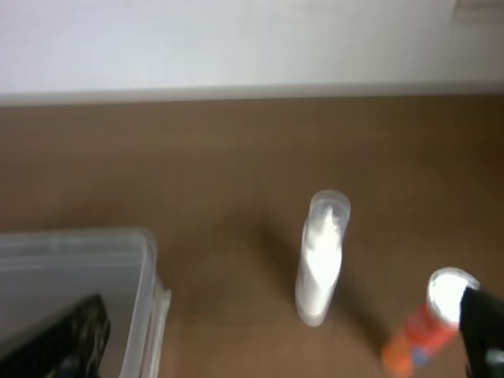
[INFO] range to the container at (x=13, y=277) from gripper tips: 39.1 centimetres
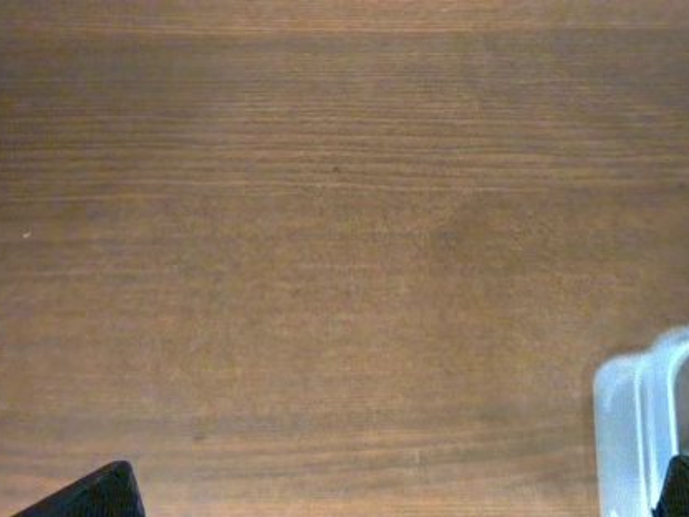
[INFO] range to the container at (x=671, y=413) from gripper tips: 15.9 centimetres
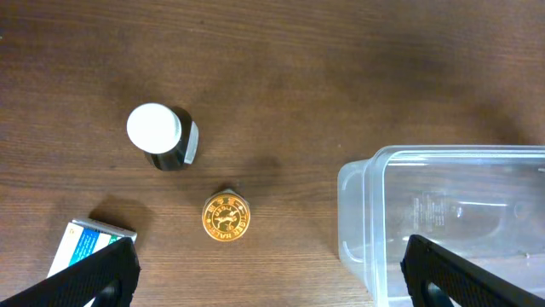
[INFO] range to the container at (x=456, y=194) from gripper tips: 31.7 centimetres
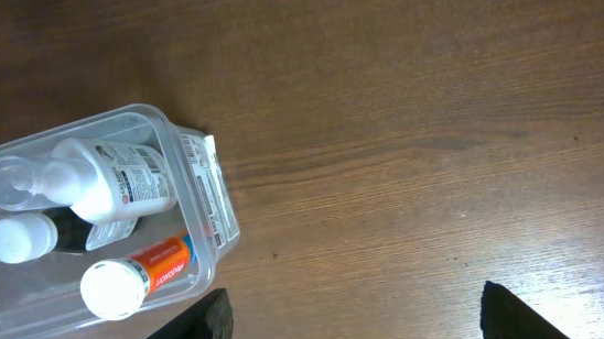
[INFO] range to the container at (x=40, y=310) from gripper tips: 40.5 centimetres
